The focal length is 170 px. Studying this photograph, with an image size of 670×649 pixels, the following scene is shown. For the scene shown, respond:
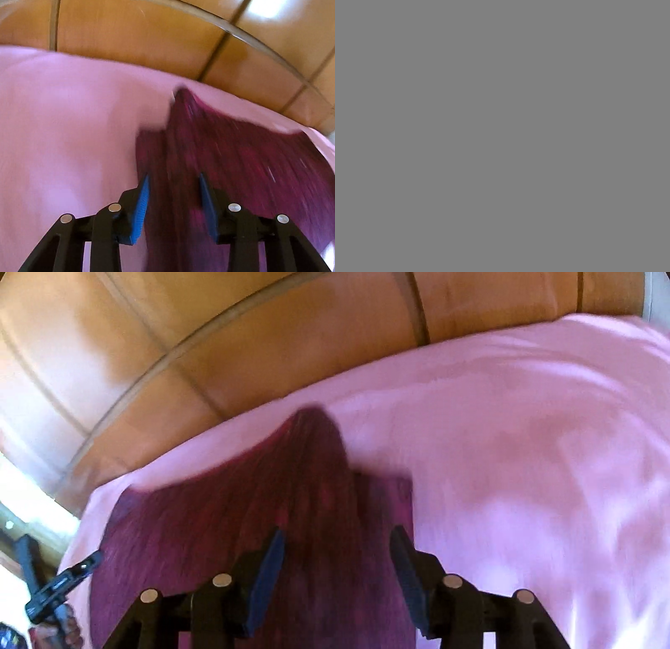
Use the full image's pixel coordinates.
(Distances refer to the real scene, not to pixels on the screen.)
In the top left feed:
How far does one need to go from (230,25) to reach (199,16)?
0.261ft

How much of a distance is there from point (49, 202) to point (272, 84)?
2.030 ft

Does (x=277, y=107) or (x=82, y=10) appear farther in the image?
(x=277, y=107)

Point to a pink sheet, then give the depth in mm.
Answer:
[41, 131], 175 mm

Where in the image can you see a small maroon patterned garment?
(242, 160)

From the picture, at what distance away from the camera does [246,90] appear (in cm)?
46.9

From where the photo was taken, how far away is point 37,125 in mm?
179

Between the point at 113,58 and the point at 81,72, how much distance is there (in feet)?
0.372

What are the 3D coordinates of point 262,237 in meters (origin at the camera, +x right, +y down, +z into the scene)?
(0.045, 0.050, 0.059)

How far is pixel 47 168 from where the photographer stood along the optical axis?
0.500 feet

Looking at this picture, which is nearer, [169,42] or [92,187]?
[92,187]

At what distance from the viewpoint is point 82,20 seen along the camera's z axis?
26.5cm

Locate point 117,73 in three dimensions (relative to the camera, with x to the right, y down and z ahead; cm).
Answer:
(-9.9, -12.3, 30.0)

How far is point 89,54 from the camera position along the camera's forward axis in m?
0.335

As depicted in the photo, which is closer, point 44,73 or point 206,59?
point 44,73

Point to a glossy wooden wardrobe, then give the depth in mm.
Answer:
(148, 24), 301 mm

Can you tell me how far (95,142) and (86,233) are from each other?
0.153 meters

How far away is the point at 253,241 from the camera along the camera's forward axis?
1.97 inches

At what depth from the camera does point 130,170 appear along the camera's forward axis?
190 millimetres

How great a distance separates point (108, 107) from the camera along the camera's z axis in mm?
243
